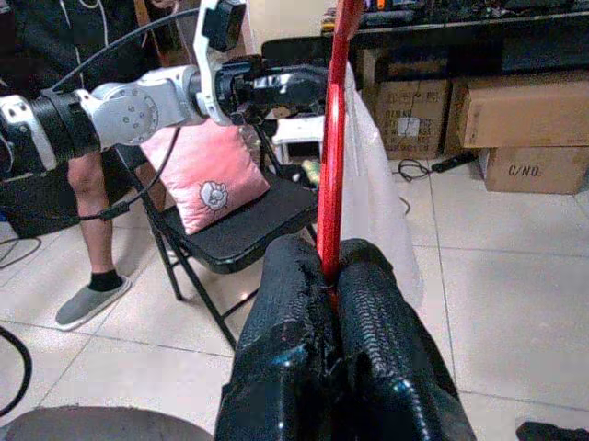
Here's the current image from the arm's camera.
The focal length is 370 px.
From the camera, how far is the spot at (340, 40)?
8.3 cm

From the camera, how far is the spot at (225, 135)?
91.5 cm

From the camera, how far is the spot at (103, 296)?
121.7 cm

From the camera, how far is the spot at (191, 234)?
92.1 cm

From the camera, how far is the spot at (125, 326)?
114.4 cm

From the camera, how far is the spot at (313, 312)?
6.3 cm

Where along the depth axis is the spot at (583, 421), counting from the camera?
81.8 cm

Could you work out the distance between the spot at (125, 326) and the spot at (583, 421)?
121.7 cm

